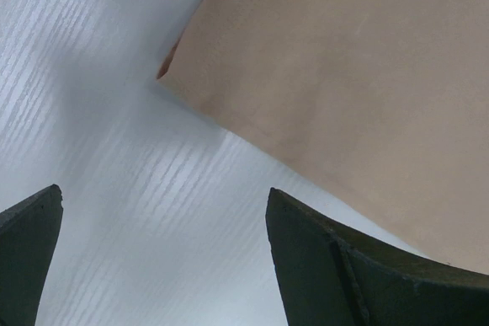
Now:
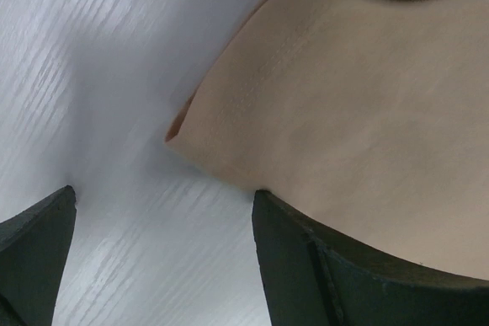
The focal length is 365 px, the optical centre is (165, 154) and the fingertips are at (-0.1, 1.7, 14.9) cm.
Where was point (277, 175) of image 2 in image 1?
[246, 108]
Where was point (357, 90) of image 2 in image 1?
[303, 33]
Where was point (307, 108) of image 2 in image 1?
[266, 49]
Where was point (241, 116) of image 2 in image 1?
[215, 58]
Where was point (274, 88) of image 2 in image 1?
[240, 34]
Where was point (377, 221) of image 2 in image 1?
[333, 147]
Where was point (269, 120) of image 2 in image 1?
[238, 62]
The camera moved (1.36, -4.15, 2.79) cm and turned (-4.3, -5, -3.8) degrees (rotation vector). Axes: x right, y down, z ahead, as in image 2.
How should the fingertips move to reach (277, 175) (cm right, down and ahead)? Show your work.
Same point in image 1: (246, 108)
Lens distortion: small
Without the rotation = (246, 108) rotated by (4.3, 5, 3.8) degrees = (285, 85)
Shift in y = 85 - 175 = -90 px
Pixels from centre = 85 - 154 = -69 px
Depth = (focal length * move down - pixels from centre * move ahead) / shift = (365 * (-4.15) - (-69) * 2.79) / (-90) = (-1514.75 - (-192.51)) / (-90) = -1322.24 / (-90) = 14.7 cm
Right of the camera = (x - centre x) * depth / focal length = (277 - 165) * 14.7 / 365 = 4.5 cm
Down from the camera = (y - centre y) * depth / focal length = (175 - 154) * 14.7 / 365 = 0.8 cm
Offset = (right, down, depth) - fingertips = (4.5, 0.8, 14.7) - (-0.1, 1.7, 14.9) = (4.6, -0.9, -0.2) cm
Would closing now pinch that exact spot? maybe
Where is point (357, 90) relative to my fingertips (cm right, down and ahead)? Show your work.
Same point in image 1: (303, 33)
Lens distortion: small
Without the rotation = (303, 33) rotated by (4.3, 5, 3.8) degrees = (355, 7)
Shift in y = 7 - 90 = -83 px
Pixels from centre = 7 - 154 = -147 px
Depth = (focal length * move down - pixels from centre * move ahead) / shift = (365 * (-4.15) - (-147) * 2.79) / (-83) = (-1514.75 - (-410.13)) / (-83) = -1104.62 / (-83) = 13.3 cm
Right of the camera = (x - centre x) * depth / focal length = (357 - 165) * 13.3 / 365 = 7.0 cm
Down from the camera = (y - centre y) * depth / focal length = (90 - 154) * 13.3 / 365 = -2.3 cm
Offset = (right, down, depth) - fingertips = (7.0, -2.3, 13.3) - (-0.1, 1.7, 14.9) = (7.1, -4.0, -1.6) cm
Would closing now pinch that exact spot? no
